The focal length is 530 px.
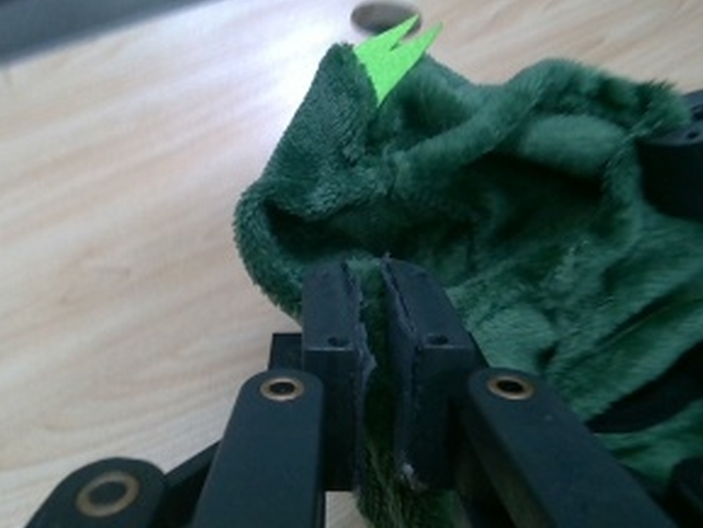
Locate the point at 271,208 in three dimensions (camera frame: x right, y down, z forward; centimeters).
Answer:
(-2.0, -1.4, 12.8)

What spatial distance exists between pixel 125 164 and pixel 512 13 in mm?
289

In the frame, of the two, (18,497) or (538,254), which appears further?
(18,497)

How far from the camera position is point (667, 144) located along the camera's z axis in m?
0.134

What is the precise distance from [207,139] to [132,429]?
0.164 metres

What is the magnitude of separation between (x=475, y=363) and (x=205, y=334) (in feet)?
0.536

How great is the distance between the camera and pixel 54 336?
0.705 ft

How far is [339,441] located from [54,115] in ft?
0.976

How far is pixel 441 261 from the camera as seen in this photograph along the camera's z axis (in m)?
0.146

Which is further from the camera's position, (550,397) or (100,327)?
(100,327)

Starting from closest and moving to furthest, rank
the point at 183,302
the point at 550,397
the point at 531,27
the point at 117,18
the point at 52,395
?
the point at 550,397, the point at 52,395, the point at 183,302, the point at 531,27, the point at 117,18

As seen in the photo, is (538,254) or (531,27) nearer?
(538,254)

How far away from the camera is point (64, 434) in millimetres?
192

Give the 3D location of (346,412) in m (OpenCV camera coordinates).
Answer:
(-0.001, 0.022, 0.079)

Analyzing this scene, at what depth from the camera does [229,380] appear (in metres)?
0.211

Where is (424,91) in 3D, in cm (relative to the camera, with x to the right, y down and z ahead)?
(2.0, -4.7, 14.8)

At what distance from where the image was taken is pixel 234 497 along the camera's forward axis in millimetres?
52

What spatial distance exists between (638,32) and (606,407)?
350 mm

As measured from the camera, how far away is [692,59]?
1.206 ft

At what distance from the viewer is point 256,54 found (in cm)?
34.1

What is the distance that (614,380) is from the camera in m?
0.125

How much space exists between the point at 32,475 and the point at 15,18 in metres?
1.478

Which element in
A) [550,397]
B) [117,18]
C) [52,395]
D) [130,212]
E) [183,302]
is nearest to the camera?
[550,397]
